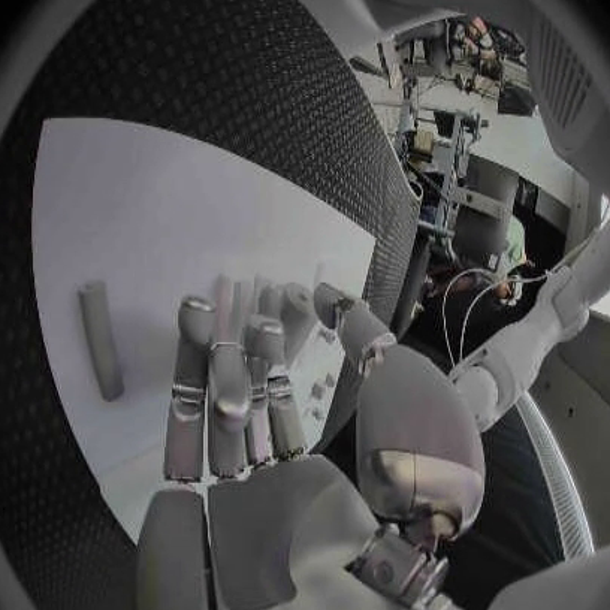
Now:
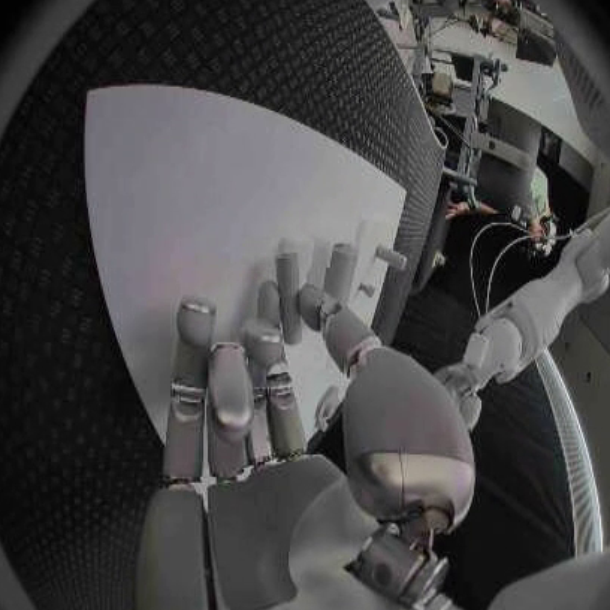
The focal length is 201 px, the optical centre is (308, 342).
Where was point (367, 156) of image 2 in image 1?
[332, 202]
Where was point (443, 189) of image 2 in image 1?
[420, 241]
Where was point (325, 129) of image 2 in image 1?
[286, 173]
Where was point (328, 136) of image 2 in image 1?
[289, 180]
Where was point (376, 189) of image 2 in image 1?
[342, 236]
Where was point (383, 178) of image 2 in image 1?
[350, 226]
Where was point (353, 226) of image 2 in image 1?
[316, 272]
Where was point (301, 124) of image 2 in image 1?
[261, 167]
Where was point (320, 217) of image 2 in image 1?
[277, 260]
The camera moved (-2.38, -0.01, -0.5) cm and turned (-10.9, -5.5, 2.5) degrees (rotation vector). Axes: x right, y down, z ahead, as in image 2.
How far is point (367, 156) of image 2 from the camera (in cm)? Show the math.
Match in image 1: (332, 202)
Lens distortion: too large to triangulate
Estimated depth ≈ 17.0 cm
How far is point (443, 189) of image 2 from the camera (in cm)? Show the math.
Match in image 1: (420, 241)
Lens distortion: too large to triangulate
Estimated depth ≈ 98.9 cm
